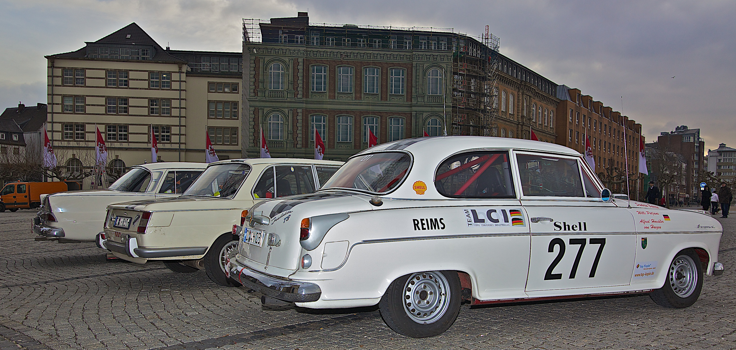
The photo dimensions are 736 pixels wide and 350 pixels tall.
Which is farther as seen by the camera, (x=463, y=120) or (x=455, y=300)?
(x=463, y=120)

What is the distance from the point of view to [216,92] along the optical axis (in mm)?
54812

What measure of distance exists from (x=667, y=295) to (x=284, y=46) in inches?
1520

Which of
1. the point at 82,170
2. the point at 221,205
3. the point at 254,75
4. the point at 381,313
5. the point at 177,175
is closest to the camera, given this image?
the point at 381,313

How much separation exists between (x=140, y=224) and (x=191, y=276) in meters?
1.64

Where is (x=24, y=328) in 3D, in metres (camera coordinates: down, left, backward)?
(1.45, 3.26, -5.16)

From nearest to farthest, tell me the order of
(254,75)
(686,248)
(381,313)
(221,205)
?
1. (381,313)
2. (686,248)
3. (221,205)
4. (254,75)

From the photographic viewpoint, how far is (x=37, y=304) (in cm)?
622

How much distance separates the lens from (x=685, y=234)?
5.89 m

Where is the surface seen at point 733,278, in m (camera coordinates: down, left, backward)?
(1.57, -5.52, -8.21)

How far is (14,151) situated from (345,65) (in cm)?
3535

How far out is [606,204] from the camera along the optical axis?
5.57 metres

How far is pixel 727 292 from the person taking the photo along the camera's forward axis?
23.2ft

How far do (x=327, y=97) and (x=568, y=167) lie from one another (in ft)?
124

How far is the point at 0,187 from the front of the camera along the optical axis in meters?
56.3

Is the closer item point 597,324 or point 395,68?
point 597,324

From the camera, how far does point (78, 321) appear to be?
5.41 metres

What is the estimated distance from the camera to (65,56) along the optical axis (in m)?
51.2

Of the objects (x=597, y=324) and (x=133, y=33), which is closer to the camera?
(x=597, y=324)

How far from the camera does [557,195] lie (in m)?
5.41

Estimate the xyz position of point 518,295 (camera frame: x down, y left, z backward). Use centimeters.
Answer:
(108, -135, -488)

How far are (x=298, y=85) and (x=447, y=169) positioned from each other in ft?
125

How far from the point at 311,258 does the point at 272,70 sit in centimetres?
3906
